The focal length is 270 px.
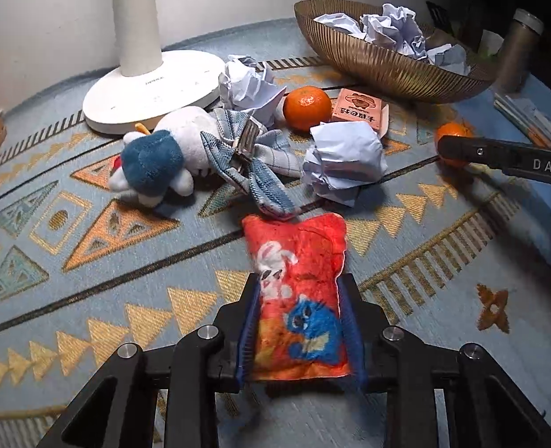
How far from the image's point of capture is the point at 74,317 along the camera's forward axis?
0.388 feet

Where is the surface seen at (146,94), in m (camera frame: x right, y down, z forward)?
(-0.122, -0.117, 0.212)

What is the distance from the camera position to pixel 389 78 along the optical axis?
20.7 cm

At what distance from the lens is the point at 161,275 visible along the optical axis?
139 millimetres

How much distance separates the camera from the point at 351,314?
0.288 feet

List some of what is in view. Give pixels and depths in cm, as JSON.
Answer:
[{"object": "checked cloth", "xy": [249, 163], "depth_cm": 14.1}, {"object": "red pouch", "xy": [298, 292], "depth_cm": 10.6}, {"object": "bowl", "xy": [391, 66], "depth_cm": 19.2}, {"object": "pink box", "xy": [358, 110], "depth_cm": 20.8}, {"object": "mat", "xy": [93, 252], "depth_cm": 14.2}, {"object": "plush", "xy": [160, 159], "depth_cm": 13.8}]

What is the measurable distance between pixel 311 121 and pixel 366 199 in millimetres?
73

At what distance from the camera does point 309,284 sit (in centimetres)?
10.8

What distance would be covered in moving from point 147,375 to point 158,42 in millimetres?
301

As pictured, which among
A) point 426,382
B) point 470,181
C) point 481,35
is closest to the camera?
point 426,382

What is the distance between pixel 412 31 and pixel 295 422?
12.37 inches

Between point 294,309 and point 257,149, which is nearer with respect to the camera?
point 294,309

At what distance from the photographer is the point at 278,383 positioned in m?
0.112

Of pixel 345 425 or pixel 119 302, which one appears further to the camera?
pixel 119 302

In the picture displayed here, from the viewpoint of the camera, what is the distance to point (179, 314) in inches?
5.04

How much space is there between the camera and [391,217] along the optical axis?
0.170m

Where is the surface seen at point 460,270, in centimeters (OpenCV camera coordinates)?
(12.1, 3.2, 14.9)

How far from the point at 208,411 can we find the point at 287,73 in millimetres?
312
